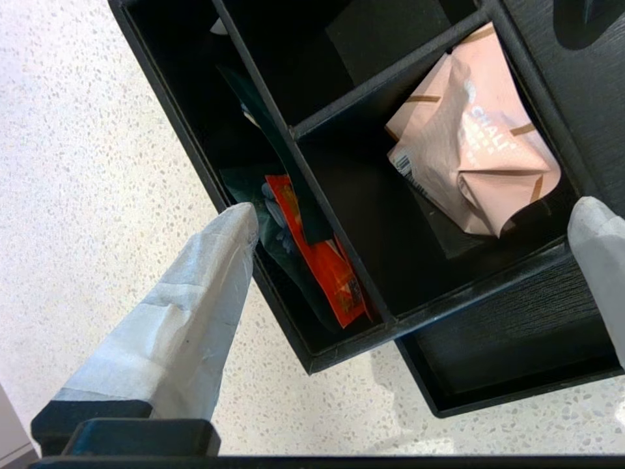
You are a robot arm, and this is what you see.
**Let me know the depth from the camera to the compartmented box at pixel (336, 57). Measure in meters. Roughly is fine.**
Close to 0.21m.

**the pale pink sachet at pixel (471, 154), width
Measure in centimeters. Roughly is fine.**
My estimate is 6cm.

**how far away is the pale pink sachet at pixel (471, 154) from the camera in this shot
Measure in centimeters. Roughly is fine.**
Roughly 15cm from the viewpoint.

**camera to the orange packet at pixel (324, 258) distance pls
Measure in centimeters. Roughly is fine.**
Roughly 16cm.

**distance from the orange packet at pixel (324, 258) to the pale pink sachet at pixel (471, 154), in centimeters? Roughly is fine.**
They're about 7cm apart.

